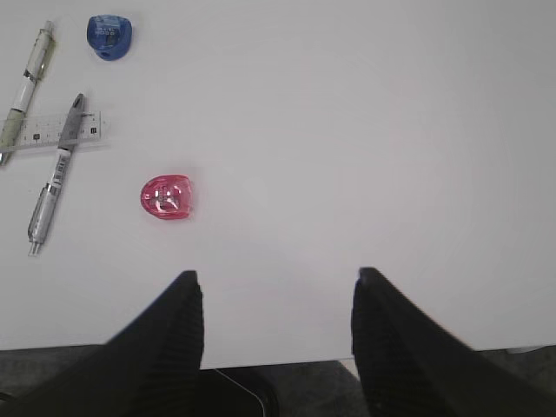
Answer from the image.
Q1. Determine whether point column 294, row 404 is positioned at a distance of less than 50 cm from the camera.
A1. no

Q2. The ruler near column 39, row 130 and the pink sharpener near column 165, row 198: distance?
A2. about 0.132 m

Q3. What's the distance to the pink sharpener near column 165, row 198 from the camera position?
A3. about 0.360 m

